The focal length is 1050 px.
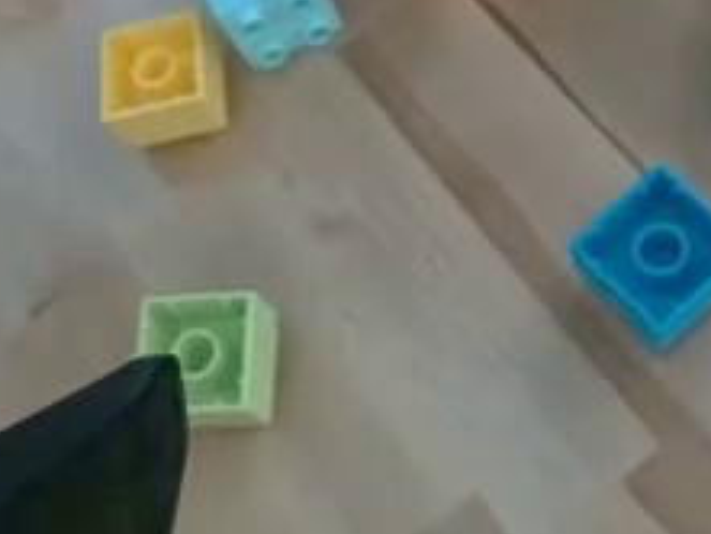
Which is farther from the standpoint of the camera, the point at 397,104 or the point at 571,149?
the point at 397,104

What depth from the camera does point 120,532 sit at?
0.09 meters

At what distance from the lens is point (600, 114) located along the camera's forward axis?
29.2 cm

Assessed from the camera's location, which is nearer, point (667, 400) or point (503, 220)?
point (667, 400)

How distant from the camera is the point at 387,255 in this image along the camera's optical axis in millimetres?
296

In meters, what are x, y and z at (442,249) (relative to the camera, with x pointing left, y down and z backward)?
(-0.025, -0.005, -0.291)

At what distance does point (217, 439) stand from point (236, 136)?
93 mm

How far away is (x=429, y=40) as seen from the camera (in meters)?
0.32

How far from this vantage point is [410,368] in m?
0.28

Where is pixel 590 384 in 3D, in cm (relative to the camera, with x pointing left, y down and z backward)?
(-6.1, 3.0, -26.6)

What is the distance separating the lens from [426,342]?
0.929 feet

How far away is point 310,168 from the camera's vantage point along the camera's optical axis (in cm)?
31.3

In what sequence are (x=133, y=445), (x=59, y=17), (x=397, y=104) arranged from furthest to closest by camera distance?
(x=59, y=17)
(x=397, y=104)
(x=133, y=445)

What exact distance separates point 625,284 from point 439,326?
0.06m

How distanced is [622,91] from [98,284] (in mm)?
164

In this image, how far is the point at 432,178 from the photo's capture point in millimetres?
300

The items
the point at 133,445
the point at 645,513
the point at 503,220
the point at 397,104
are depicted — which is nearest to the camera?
the point at 133,445

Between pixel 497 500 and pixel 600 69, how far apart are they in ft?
0.41

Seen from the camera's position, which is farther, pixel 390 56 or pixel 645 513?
pixel 390 56

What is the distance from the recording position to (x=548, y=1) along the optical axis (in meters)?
0.31

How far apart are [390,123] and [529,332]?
7.8 cm

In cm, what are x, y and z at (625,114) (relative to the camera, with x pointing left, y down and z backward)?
(-7.7, -4.3, -28.9)

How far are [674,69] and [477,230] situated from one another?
7.3cm
